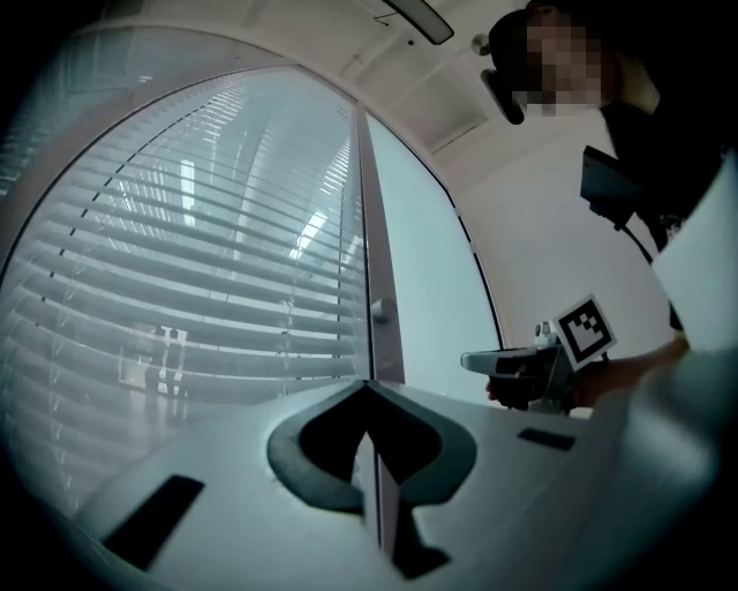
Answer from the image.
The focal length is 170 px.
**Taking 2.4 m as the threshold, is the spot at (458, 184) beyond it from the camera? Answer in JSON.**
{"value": false}

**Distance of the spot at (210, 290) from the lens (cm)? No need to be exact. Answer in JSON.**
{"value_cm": 12}

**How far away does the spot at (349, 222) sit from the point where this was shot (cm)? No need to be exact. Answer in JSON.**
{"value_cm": 26}

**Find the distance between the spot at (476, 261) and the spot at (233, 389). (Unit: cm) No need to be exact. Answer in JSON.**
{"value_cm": 120}

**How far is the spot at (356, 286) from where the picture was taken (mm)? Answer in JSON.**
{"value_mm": 224}

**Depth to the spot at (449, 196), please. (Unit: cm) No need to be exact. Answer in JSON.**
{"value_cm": 117}

